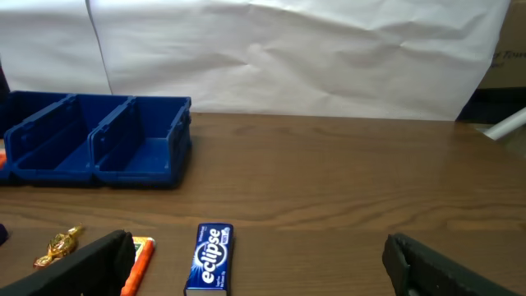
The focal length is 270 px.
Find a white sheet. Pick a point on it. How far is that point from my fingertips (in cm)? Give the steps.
Where the fingertips would meet: pixel (262, 233), depth ≈ 9.9 cm
White sheet: pixel (271, 57), depth ≈ 54.4 cm
Ahead = object depth - fingertip depth = 54.4 - 9.9 = 44.5 cm
Right of the fingertips ≈ 2.0 cm
Down from the fingertips ≈ -22.0 cm
Distance = sqrt(ahead^2 + right^2 + down^2) = sqrt(44.5^2 + 2.0^2 + (-22.0)^2) = 49.7 cm
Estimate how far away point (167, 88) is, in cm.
57.2
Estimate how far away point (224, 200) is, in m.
0.363
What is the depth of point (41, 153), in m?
0.372
